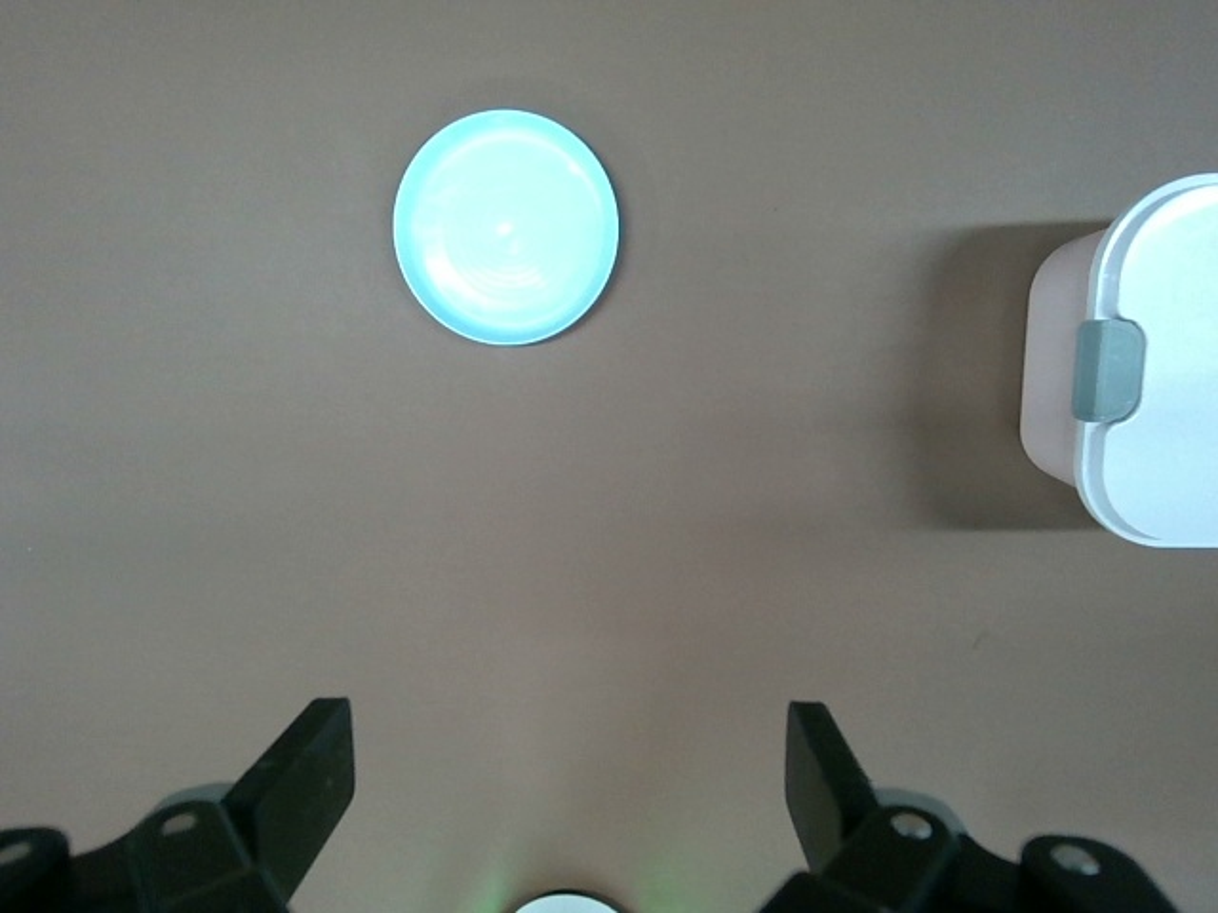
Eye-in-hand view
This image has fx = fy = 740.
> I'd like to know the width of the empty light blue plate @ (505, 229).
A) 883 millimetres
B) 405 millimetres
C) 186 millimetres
C
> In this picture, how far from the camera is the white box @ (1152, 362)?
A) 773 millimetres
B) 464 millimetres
B
